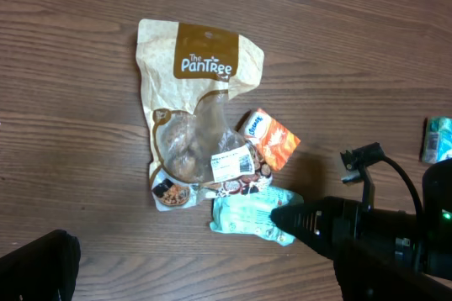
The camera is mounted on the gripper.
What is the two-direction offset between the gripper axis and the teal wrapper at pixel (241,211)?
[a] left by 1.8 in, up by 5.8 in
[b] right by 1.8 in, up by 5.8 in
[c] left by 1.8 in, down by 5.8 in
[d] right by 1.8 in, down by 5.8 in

[d]

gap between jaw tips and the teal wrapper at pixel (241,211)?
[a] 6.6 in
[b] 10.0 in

[b]

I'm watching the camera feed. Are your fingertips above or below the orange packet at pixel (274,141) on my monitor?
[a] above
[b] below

[b]

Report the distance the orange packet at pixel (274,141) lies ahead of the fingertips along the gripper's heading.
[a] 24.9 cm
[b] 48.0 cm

[a]

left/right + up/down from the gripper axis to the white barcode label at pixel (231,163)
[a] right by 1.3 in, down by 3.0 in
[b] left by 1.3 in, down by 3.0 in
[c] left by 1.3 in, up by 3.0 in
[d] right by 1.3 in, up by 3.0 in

[a]

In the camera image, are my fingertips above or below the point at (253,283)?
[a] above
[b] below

[a]

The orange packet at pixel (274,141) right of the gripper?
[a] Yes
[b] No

[a]

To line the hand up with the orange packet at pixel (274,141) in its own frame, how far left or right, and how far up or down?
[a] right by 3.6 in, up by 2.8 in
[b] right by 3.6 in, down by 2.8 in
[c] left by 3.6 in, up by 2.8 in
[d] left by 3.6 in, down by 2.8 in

[b]

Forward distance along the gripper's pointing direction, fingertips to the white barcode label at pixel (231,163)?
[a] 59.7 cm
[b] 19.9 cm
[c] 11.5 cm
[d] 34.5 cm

[b]

